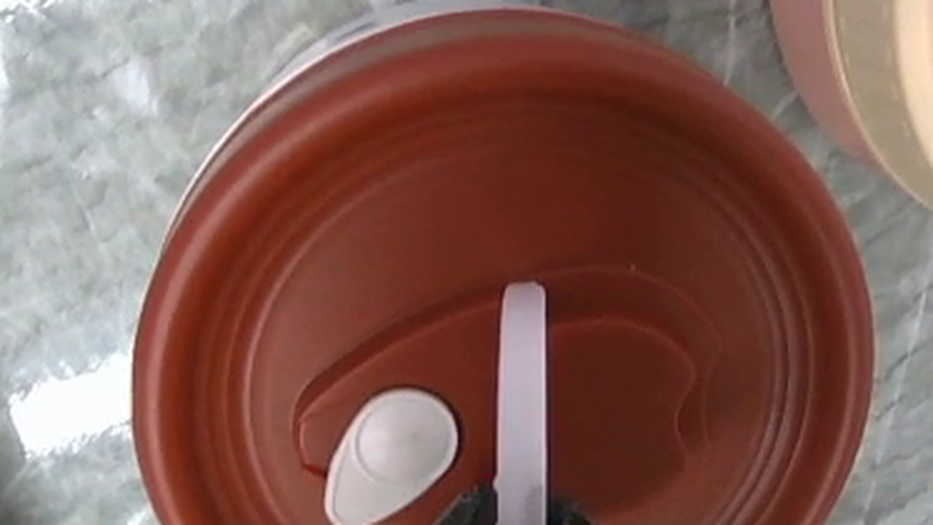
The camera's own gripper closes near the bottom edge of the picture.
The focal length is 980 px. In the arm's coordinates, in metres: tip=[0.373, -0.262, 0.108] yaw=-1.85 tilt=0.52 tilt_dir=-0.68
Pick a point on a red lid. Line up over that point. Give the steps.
Red lid: pixel (471, 153)
Spot straight below the gripper: (520, 515)
Error right in the picture ≈ -0.006 m
Error up in the picture ≈ 0.053 m
Picture right, in the arm's axes = (cos(yaw), sin(yaw)) = (cos(-1.85), sin(-1.85)) = (-0.276, -0.961)
Picture up, in the arm's axes = (-sin(yaw), cos(yaw)) = (0.961, -0.276)
Move = error right * picture right + error up * picture up = -0.006 * (-0.276, -0.961) + 0.053 * (0.961, -0.276) = (0.053, -0.009) m
Target = tip + move = (0.373, -0.262) + (0.053, -0.009) = (0.426, -0.271) m
Length of the move = sqrt(0.053^2 + (-0.009)^2) = 0.054 m
Lined up before moving (within 0.02 m)? 0.054 >= 0.02, so no
